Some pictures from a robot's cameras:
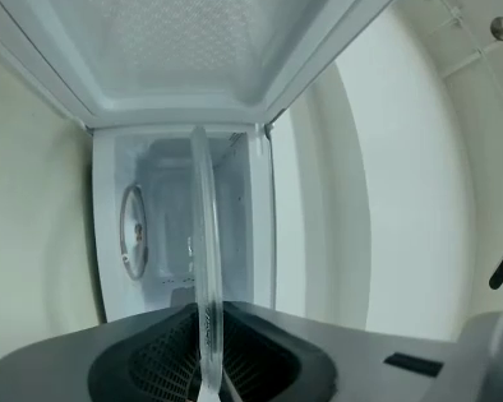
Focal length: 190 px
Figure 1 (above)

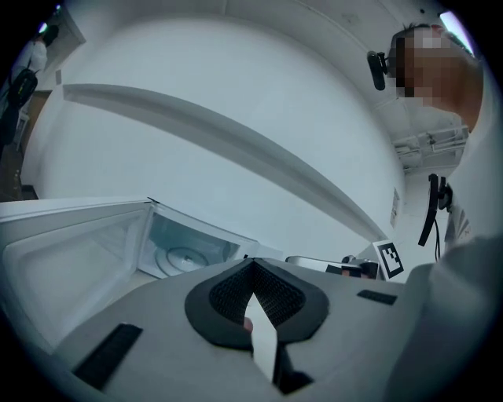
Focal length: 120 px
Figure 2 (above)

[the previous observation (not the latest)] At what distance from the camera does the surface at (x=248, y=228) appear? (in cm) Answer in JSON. {"answer_cm": 26.5}
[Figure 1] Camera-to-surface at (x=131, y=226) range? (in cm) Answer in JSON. {"answer_cm": 27.7}
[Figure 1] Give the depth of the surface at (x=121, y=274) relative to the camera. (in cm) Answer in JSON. {"answer_cm": 20.8}
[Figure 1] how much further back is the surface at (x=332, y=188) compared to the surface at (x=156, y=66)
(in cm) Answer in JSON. {"answer_cm": 65.4}
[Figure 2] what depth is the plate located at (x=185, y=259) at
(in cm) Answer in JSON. {"answer_cm": 42.5}
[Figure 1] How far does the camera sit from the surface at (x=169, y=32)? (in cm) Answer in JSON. {"answer_cm": 10.4}
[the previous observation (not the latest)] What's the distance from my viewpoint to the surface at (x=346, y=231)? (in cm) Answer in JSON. {"answer_cm": 72.3}
